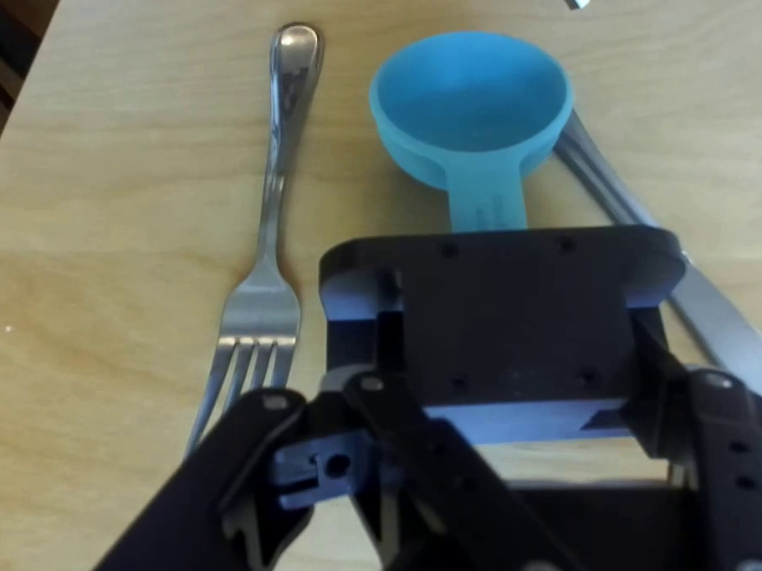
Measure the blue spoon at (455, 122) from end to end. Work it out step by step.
True span ≈ 6.6 cm
Edges: (370, 89), (546, 158)
Apparent span = √((546 - 370)² + (158 - 89)²) = 189 px
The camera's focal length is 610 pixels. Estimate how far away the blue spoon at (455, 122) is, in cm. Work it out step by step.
Distance = focal length · true span / apparent span = 610 · 6.6 / 189 = 21.3 cm
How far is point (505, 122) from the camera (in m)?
0.227
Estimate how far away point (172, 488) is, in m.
0.093
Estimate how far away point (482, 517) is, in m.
0.080
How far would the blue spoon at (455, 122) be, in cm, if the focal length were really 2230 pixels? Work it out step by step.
Distance = focal length · true span / apparent span = 2230 · 6.6 / 189 = 77.9 cm
